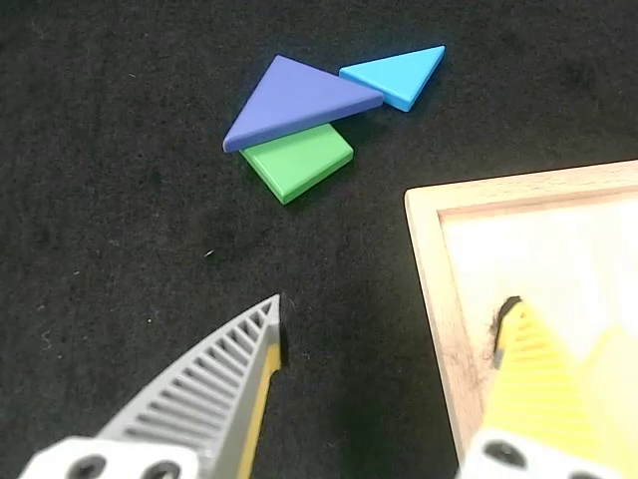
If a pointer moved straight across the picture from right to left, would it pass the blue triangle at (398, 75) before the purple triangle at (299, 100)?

Yes

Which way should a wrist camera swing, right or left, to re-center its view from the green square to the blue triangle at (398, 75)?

Right

